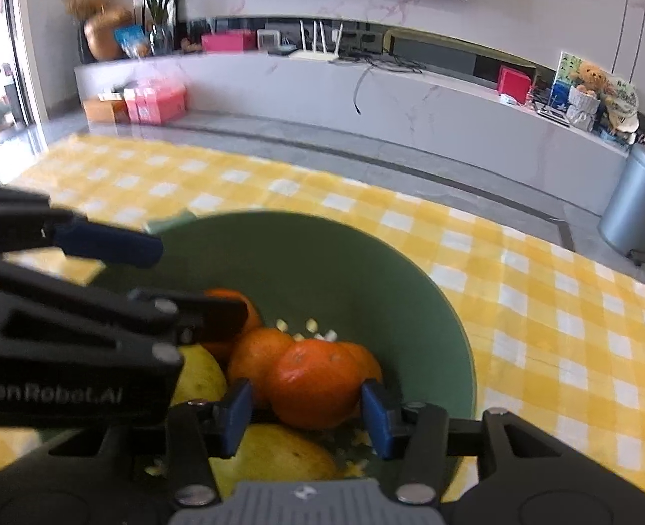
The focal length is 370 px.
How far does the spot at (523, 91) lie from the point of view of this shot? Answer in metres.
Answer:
1.287
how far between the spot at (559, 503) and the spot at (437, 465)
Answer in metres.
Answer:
0.027
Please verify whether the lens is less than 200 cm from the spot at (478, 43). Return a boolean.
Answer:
True
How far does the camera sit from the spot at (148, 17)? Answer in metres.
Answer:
1.666
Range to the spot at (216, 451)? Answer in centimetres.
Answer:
8.6
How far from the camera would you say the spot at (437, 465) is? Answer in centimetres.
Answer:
6.3
